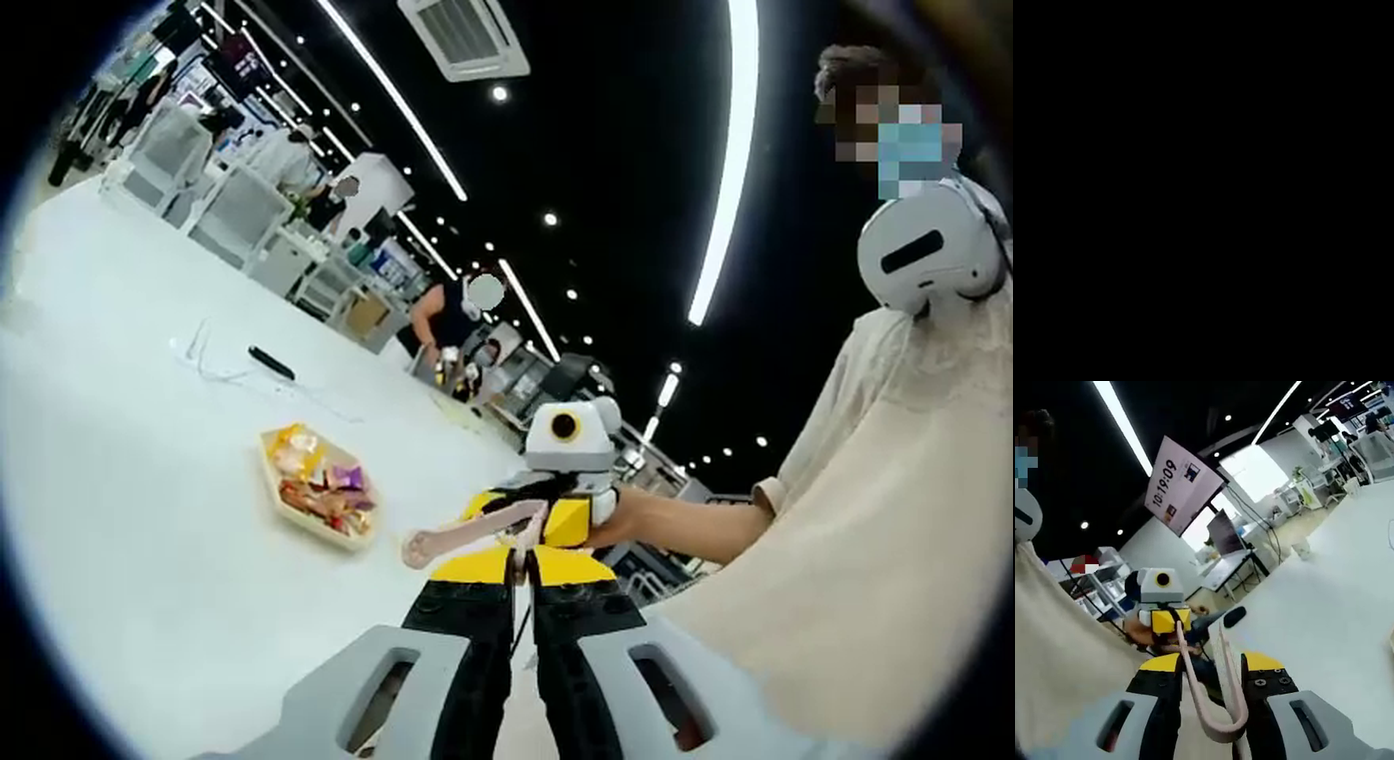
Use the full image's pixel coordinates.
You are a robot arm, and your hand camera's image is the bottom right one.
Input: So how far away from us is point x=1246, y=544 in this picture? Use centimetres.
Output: 94.1 cm
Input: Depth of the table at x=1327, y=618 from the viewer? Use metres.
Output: 0.288 m
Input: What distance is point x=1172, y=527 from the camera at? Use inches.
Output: 42.1 in
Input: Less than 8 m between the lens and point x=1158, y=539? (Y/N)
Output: Y
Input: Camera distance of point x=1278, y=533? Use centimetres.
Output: 381.4 cm
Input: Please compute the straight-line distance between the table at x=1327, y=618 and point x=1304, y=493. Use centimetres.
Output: 391.4 cm
